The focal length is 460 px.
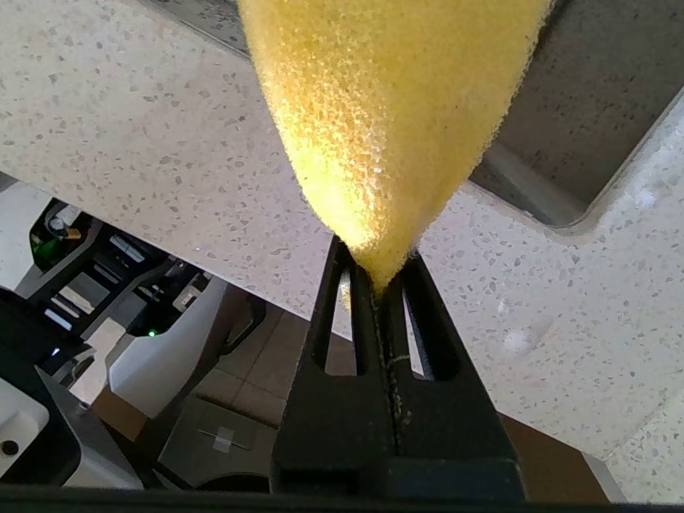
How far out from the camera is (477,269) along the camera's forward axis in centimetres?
23.4

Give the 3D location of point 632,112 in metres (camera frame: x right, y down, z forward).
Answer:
(0.150, -0.075, 0.242)

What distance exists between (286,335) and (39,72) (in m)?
0.982

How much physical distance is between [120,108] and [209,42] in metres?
0.052

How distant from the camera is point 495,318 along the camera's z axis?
245 mm

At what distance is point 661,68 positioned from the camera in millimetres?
236

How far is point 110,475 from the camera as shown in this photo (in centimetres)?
31.5

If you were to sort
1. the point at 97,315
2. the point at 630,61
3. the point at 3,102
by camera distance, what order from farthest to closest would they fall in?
1. the point at 97,315
2. the point at 630,61
3. the point at 3,102

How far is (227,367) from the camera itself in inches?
46.35

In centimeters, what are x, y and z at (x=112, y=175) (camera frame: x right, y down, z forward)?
(-11.3, -4.0, 22.0)

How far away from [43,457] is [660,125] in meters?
0.417

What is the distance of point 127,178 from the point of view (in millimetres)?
221

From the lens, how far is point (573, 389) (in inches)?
10.26

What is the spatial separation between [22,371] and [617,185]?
1.327ft

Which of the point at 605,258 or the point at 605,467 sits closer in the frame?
the point at 605,258

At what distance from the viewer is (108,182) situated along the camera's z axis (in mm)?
222

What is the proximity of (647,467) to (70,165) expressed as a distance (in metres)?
0.343

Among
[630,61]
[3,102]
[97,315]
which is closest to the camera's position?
[3,102]

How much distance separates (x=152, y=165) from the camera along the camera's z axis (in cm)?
21.8

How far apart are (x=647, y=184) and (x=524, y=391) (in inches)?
4.92

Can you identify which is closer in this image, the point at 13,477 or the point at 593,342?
the point at 593,342

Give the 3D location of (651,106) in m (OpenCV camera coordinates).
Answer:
(0.154, -0.075, 0.232)

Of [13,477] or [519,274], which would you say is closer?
[519,274]
